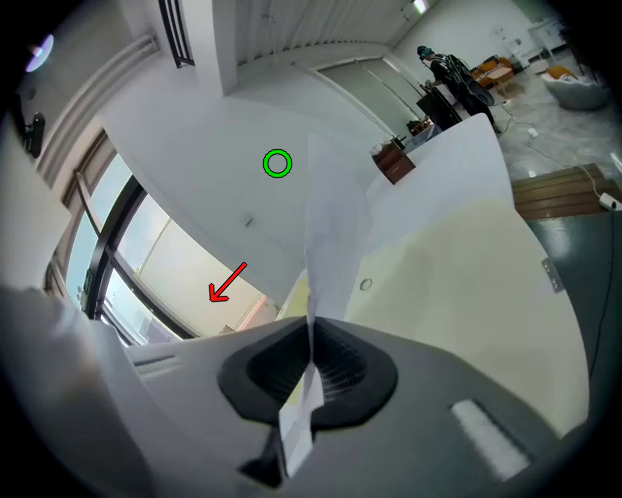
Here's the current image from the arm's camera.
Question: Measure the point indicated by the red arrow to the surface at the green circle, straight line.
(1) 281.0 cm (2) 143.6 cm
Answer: (2) 143.6 cm

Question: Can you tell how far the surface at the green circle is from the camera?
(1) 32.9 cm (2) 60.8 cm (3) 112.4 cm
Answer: (3) 112.4 cm

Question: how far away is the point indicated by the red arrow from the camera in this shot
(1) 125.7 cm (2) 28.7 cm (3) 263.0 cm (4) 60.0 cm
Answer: (1) 125.7 cm

